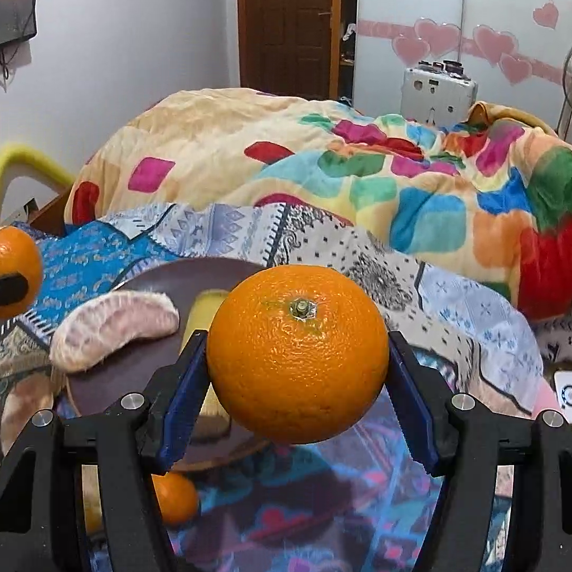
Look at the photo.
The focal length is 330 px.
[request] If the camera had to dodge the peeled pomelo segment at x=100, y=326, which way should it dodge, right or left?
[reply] right
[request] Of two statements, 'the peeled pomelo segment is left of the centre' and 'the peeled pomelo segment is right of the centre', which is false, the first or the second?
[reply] the second
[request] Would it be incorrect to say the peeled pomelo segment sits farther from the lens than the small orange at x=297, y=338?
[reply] no
